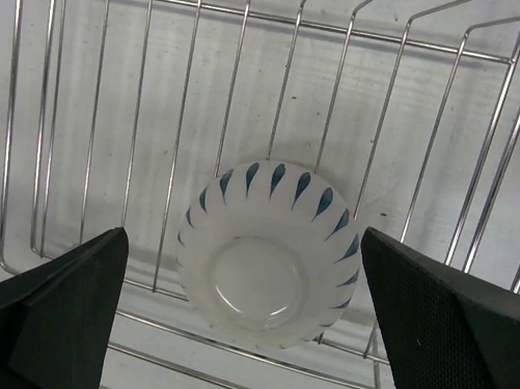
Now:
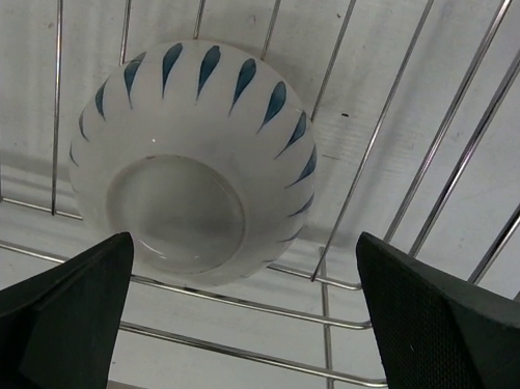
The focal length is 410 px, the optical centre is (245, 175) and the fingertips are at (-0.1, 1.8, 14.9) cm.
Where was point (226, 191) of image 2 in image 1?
[291, 263]
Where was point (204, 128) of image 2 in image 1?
[275, 217]
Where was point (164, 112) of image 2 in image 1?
[247, 207]
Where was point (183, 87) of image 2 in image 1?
[260, 190]
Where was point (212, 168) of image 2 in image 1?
[280, 246]
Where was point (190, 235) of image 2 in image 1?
[263, 297]
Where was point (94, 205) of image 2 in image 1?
[195, 274]
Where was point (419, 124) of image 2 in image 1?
[446, 221]
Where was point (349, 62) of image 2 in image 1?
[382, 174]
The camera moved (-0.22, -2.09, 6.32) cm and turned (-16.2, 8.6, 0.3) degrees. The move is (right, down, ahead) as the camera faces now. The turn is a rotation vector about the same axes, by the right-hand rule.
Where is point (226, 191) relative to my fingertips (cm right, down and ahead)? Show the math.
Match in image 1: (291, 263)
Lens distortion: small
Without the rotation = (291, 263) rotated by (16.2, -8.6, -0.3) degrees = (229, 145)
Disparity in y = 145 − 191 = -46 px
Pixels from centre = 145 − 175 = -30 px
Depth = (focal length × move down − pixels from centre × move ahead) ÷ disparity = (410 × (-2.09) − (-30) × 6.32) ÷ (-46) = (-856.9 − (-189.6)) ÷ (-46) = -667.3 ÷ (-46) = 14.5 cm
Right of the camera = (x − centre x) × depth ÷ focal length = (226 − 245) × 14.5 ÷ 410 = -0.7 cm
Down from the camera = (y − centre y) × depth ÷ focal length = (191 − 175) × 14.5 ÷ 410 = 0.6 cm
From the fingertips = (right, down, depth) − fingertips = (-0.7, 0.6, 14.5) − (-0.1, 1.8, 14.9) = (-0.6, -1.2, -0.4) cm
Is that point where the fingertips would close? maybe
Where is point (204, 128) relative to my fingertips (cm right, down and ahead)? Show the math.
Match in image 1: (275, 217)
Lens distortion: small
Without the rotation = (275, 217) rotated by (16.2, -8.6, -0.3) degrees = (213, 100)
Disparity in y = 100 − 128 = -28 px
Pixels from centre = 100 − 175 = -75 px
Depth = (focal length × move down − pixels from centre × move ahead) ÷ disparity = (410 × (-2.09) − (-75) × 6.32) ÷ (-28) = (-856.9 − (-474)) ÷ (-28) = -382.9 ÷ (-28) = 13.7 cm
Right of the camera = (x − centre x) × depth ÷ focal length = (204 − 245) × 13.7 ÷ 410 = -1.4 cm
Down from the camera = (y − centre y) × depth ÷ focal length = (128 − 175) × 13.7 ÷ 410 = -1.6 cm
From the fingertips = (right, down, depth) − fingertips = (-1.4, -1.6, 13.7) − (-0.1, 1.8, 14.9) = (-1.3, -3.4, -1.2) cm
Is that point where the fingertips would close? no
